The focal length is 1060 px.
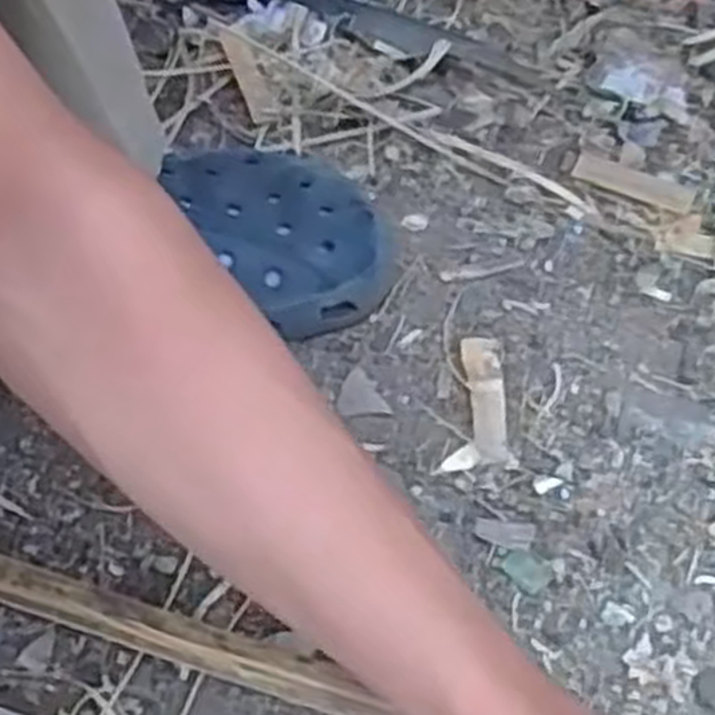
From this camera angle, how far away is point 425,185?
61.1cm

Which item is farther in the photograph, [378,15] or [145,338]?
[378,15]

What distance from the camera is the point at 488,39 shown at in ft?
2.131

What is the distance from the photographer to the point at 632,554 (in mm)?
486

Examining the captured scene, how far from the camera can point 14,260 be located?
32.0cm

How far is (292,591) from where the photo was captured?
1.164 ft

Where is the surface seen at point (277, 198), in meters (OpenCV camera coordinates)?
(-0.041, -0.082, 0.557)

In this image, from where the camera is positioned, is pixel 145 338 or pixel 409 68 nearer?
pixel 145 338

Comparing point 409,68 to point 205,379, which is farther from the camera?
point 409,68

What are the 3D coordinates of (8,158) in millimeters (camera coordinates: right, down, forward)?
(-98, -56, 304)

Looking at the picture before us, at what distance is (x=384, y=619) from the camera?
346 mm

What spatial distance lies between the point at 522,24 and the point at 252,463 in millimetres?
422

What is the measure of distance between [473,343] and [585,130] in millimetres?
152

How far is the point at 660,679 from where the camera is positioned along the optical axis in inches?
17.88

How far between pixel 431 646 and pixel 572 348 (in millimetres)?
241

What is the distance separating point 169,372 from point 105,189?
5.9cm

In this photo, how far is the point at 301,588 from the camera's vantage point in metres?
0.351

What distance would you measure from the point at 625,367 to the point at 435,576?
0.226 metres

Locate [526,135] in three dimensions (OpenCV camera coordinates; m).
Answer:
(0.099, -0.128, 0.612)

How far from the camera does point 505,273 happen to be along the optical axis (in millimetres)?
577

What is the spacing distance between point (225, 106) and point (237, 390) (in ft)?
1.147
